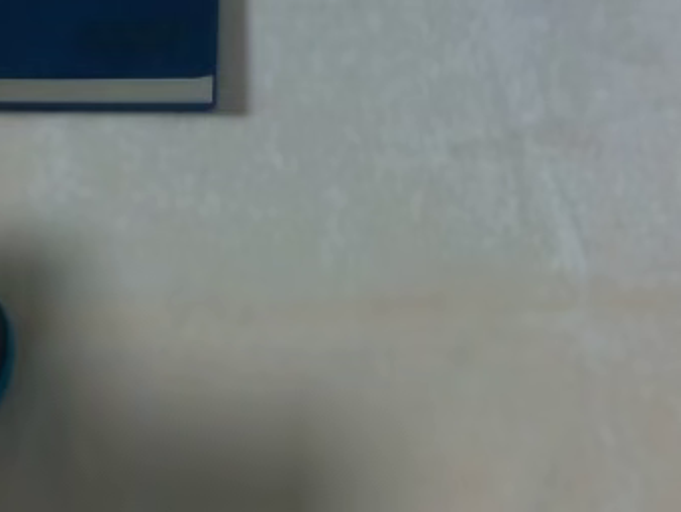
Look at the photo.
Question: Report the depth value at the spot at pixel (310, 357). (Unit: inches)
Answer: Approx. 16.7 inches.

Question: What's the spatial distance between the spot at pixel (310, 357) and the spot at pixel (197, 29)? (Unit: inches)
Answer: Approx. 6.0 inches.

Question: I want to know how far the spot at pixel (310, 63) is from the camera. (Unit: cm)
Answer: Approx. 51.2 centimetres.

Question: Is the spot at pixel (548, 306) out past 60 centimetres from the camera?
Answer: No.

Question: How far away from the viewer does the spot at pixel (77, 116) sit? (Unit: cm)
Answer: Approx. 48.5 centimetres.

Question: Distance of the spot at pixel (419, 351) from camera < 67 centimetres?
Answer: Yes.

